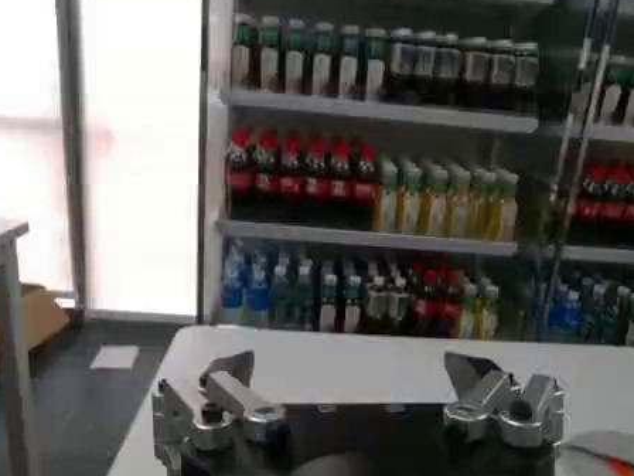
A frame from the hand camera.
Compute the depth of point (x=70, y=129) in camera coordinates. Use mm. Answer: ~1811 mm.
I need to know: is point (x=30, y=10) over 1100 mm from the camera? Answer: Yes.
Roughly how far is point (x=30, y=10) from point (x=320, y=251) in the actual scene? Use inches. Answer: ~54.8 in.
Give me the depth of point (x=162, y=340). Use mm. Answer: ~1958 mm.
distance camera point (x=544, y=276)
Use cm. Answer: ~130.1 cm.
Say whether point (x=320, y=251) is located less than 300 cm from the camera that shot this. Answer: Yes.
